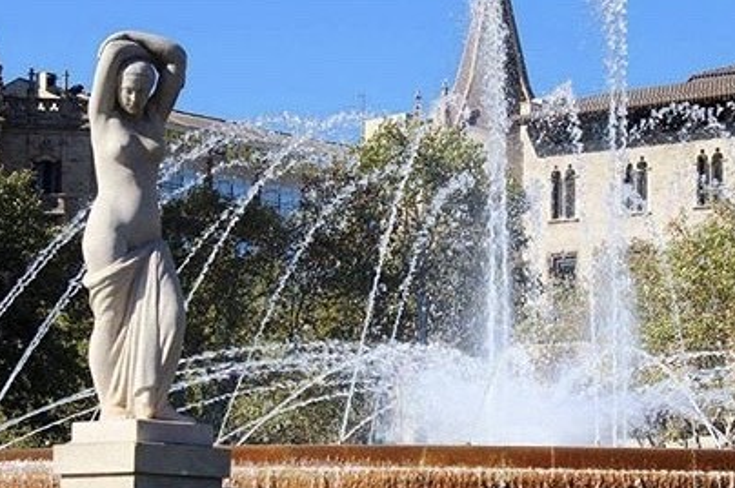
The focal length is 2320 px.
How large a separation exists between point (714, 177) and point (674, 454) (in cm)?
5844

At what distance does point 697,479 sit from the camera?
16.5 metres

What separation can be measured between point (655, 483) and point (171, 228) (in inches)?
2099

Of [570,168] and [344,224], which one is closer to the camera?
[344,224]

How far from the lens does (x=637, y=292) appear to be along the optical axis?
5949 centimetres

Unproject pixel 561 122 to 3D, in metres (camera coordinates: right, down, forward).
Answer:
(6.67, -4.16, 79.65)

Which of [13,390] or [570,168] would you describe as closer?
[13,390]

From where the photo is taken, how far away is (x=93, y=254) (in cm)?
1537

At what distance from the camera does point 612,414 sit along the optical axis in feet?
101

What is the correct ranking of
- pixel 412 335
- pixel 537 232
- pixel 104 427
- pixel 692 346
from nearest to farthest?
pixel 104 427 → pixel 692 346 → pixel 412 335 → pixel 537 232

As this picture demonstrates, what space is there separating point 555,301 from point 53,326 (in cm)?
1588

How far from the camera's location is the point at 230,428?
2294 inches

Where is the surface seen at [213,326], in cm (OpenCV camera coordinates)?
(-415, 224, 6256)

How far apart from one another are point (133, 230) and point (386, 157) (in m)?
51.8

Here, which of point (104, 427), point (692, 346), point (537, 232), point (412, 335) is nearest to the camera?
point (104, 427)

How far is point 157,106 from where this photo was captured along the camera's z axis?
51.7 feet

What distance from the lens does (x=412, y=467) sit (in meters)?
16.7

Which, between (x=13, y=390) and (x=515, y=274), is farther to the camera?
(x=515, y=274)

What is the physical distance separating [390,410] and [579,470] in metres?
29.2

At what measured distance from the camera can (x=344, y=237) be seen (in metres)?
65.6

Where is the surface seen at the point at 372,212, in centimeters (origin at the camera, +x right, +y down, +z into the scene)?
(13, -92, 6656)

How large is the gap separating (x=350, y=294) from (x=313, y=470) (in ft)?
153

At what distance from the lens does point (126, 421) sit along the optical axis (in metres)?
15.0
